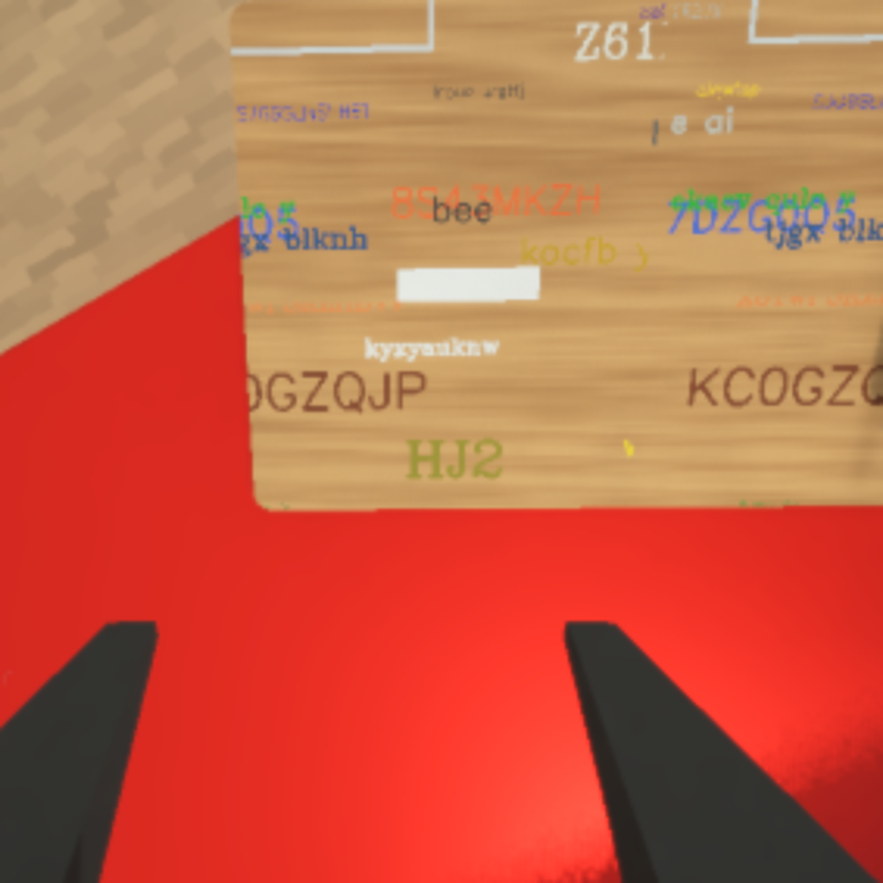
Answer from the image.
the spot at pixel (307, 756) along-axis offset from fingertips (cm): 13.4
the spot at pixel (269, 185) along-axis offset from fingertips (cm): 22.6
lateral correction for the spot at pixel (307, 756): left
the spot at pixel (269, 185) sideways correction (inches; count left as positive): 1.4
